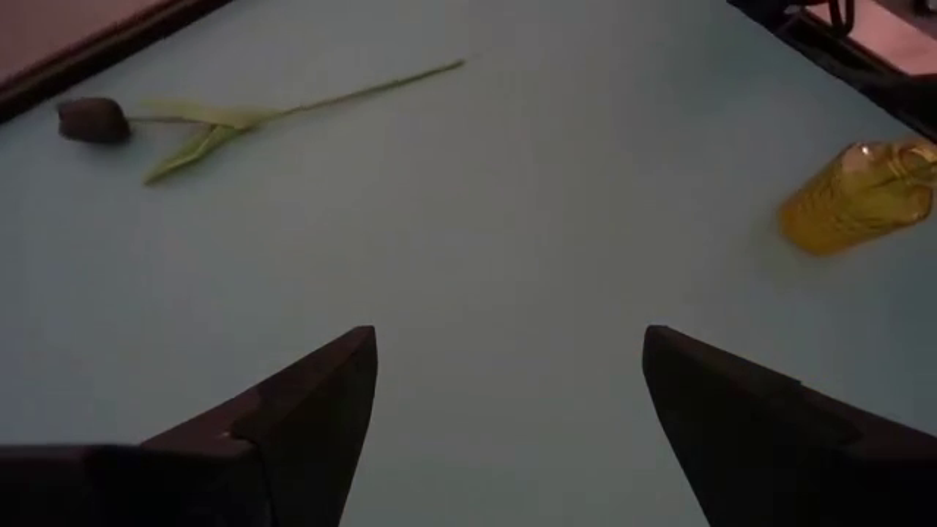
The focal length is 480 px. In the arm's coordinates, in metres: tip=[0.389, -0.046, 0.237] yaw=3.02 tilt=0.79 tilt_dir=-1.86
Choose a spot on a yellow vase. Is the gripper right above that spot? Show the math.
Yellow vase: at (860, 198)
Going straight down, the gripper lands at: (429, 439)
Gap right in the image: about 0.305 m
Gap up in the image: about 0.165 m
Image right, in the arm's axes = (cos(yaw), sin(yaw)) = (cos(3.02), sin(3.02)) = (-0.993, 0.121)
Image up, in the arm's axes = (-sin(yaw), cos(yaw)) = (-0.121, -0.993)
Move = gap right * image right + gap up * image up = 0.305 * (-0.993, 0.121) + 0.165 * (-0.121, -0.993) = (-0.323, -0.127) m
Goal = tip + move = (0.389, -0.046) + (-0.323, -0.127) = (0.066, -0.173) m
Distance to move = sqrt((-0.323)^2 + (-0.127)^2) = 0.347 m
Lined up (within 0.02 m)? 0.347 >= 0.02, so no
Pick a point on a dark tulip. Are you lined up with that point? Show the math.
Dark tulip: at (94, 120)
Going straight down, the gripper lands at: (429, 439)
Gap right in the image: about -0.265 m
Gap up in the image: about 0.220 m
Image right, in the arm's axes = (cos(yaw), sin(yaw)) = (cos(3.02), sin(3.02)) = (-0.993, 0.121)
Image up, in the arm's axes = (-sin(yaw), cos(yaw)) = (-0.121, -0.993)
Move = gap right * image right + gap up * image up = -0.265 * (-0.993, 0.121) + 0.220 * (-0.121, -0.993) = (0.237, -0.251) m
Goal = tip + move = (0.389, -0.046) + (0.237, -0.251) = (0.626, -0.297) m
Distance to move = sqrt(0.237^2 + (-0.251)^2) = 0.345 m
Lined up (within 0.02 m)? 0.345 >= 0.02, so no
